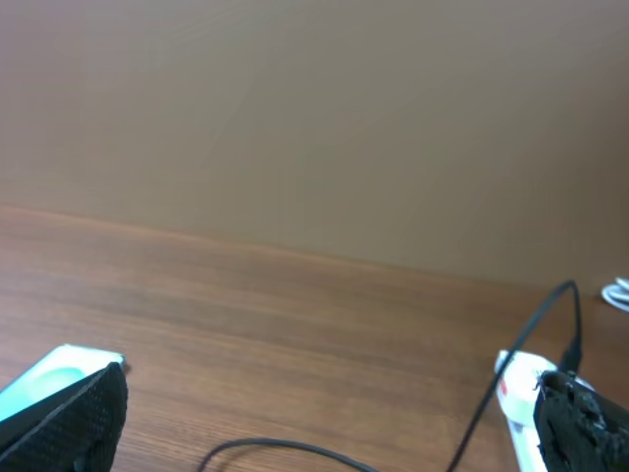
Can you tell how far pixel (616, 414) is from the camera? 7 cm
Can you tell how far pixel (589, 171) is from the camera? 55 cm
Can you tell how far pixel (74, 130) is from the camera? 67 cm
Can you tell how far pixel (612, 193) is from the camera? 55 cm
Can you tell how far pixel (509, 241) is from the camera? 60 cm
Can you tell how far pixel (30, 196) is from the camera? 73 cm
